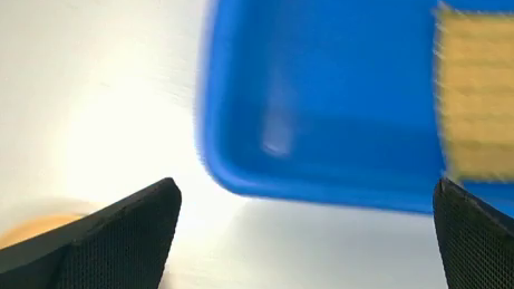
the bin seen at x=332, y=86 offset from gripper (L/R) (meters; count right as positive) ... +0.017
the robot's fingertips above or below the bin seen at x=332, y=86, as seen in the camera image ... below
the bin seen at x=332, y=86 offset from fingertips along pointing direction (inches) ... 11.6
